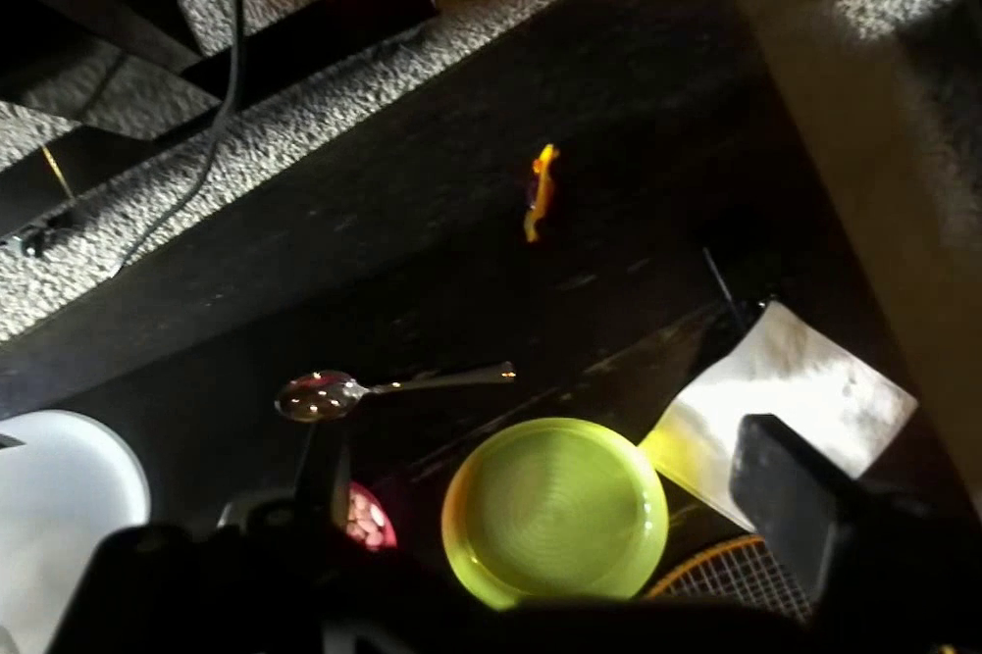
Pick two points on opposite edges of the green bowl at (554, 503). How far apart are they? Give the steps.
Physical size ~ 19.1 cm
Opposite edges: (441, 520), (665, 501)
Size in pixels = sqrt((665 - 441)**2 + (520 - 501)**2) = 225 px
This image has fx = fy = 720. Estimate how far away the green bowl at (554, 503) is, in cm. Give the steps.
Distance from the camera = focal length * physical size / size in pixels = 720 * 19.1 / 225 = 61.1 cm
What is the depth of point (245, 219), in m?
0.59
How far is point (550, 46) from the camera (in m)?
0.55
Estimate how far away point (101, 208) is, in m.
1.03
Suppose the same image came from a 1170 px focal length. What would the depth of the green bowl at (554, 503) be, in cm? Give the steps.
Distance from the camera = focal length * physical size / size in pixels = 1170 * 19.1 / 225 = 99.3 cm
